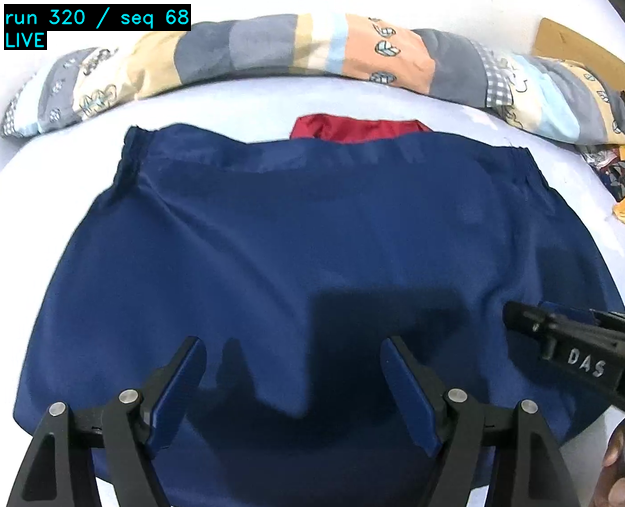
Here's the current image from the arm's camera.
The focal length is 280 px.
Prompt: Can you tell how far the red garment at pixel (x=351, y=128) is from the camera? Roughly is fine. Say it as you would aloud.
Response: Eleven inches

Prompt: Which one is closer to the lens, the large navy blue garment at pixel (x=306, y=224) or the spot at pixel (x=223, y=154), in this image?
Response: The large navy blue garment at pixel (x=306, y=224)

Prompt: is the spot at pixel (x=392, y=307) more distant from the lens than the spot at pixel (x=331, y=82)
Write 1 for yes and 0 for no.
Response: 0

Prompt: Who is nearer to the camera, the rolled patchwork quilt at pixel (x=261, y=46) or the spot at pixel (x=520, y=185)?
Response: The spot at pixel (x=520, y=185)

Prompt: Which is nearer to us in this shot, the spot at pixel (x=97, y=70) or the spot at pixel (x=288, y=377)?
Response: The spot at pixel (x=288, y=377)

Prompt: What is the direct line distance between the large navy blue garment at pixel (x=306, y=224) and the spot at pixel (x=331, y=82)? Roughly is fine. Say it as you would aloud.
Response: Fifteen inches

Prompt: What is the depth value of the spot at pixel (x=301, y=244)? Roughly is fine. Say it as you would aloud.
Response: Seven inches

